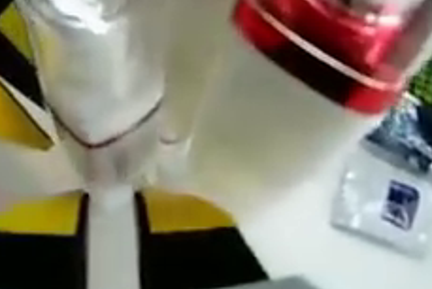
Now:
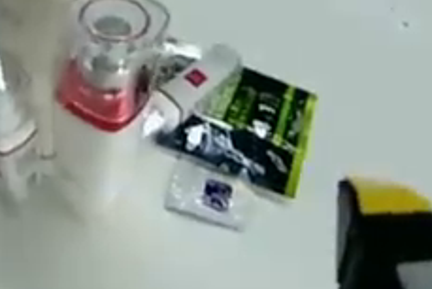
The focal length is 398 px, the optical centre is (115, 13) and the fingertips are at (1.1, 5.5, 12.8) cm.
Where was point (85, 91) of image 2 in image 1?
[311, 7]
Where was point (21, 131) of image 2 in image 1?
[136, 97]
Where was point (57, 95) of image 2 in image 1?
[237, 13]
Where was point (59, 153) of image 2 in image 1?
[209, 129]
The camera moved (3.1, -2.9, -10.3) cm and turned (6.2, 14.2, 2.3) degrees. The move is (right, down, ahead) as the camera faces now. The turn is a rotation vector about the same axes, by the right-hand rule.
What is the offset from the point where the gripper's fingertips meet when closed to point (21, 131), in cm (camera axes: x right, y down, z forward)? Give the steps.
In image 1: (136, 97)
Lens distortion: too large to triangulate
Estimated depth ≈ 19.3 cm
Right of the camera ≈ -4.8 cm
Down from the camera ≈ 6.0 cm
From the fingertips = (right, down, depth) − fingertips = (-4.8, 6.0, 19.3) − (1.1, 5.5, 12.8) = (-5.9, 0.5, 6.5) cm
Would closing now pinch that exact spot? no
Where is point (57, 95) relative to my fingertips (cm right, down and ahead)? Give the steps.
In image 1: (237, 13)
Lens distortion: small
Without the rotation = (237, 13) rotated by (-6.2, -14.2, -2.3) degrees = (136, 53)
Disparity in x = 136 − 57 = 79 px
Pixels from centre = 136 − 115 = 21 px
Depth = (focal length × move right − pixels from centre × move ahead) / disparity = (398 × 3.1 − 21 × (-10.3)) / 79 = (1233.8 − (-216.3)) / 79 = 1450.1 / 79 = 18.4 cm
Right of the camera = (x − centre x) × depth / focal length = (57 − 115) × 18.4 / 398 = -2.7 cm
Down from the camera = (y − centre y) × depth / focal length = (95 − 13) × 18.4 / 398 = 3.8 cm
From the fingertips = (right, down, depth) − fingertips = (-2.7, 3.8, 18.4) − (1.1, 5.5, 12.8) = (-3.8, -1.7, 5.6) cm
Would closing now pinch that exact spot? no
